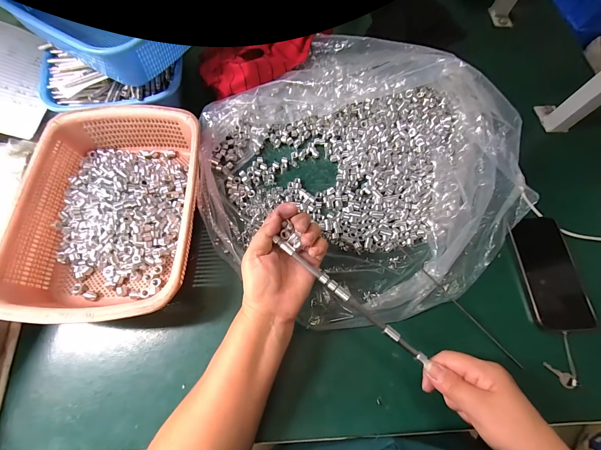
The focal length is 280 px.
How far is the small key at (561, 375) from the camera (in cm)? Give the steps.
Edges: (542, 364), (578, 385)
Actual span ≈ 5.3 cm
Apparent span = sqrt((578 - 542)^2 + (385 - 364)^2) = 42 px
Distance = focal length * actual span / apparent span = 280 * 5.3 / 42 = 35.3 cm
